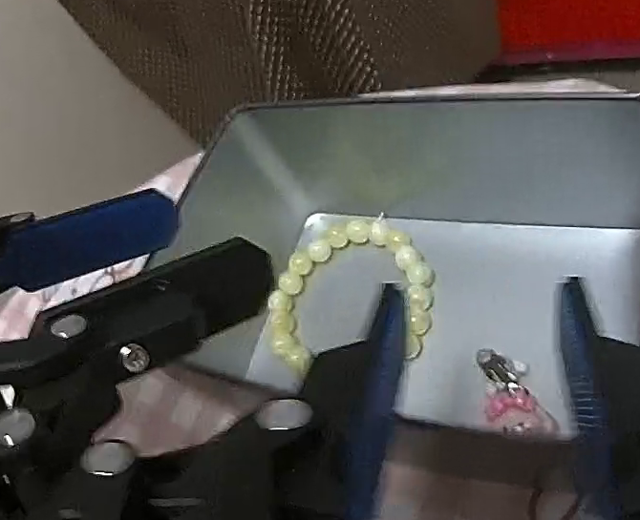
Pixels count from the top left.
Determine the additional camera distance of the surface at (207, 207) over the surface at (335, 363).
The depth of the surface at (207, 207) exceeds that of the surface at (335, 363) by 4.0 inches.
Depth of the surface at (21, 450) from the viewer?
The image puts the surface at (21, 450) at a depth of 2.9 inches.
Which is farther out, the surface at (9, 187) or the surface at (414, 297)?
When the surface at (9, 187) and the surface at (414, 297) are compared by camera distance, the farther is the surface at (9, 187).
